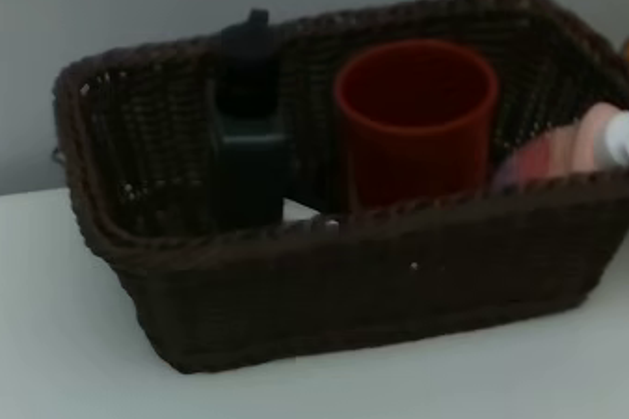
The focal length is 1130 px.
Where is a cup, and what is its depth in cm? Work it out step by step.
Pixel: (414, 99)
Edge pixels: (342, 131), (493, 106)
Span in pixels = √((493 − 342)² + (131 − 106)²) = 153 px
True span ≈ 7.6 cm
Distance from the camera = focal length × true span ÷ span in pixels = 1130 × 7.6 ÷ 153 = 56.1 cm
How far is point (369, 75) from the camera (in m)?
0.606
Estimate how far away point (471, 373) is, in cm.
58.2
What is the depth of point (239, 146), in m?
0.549
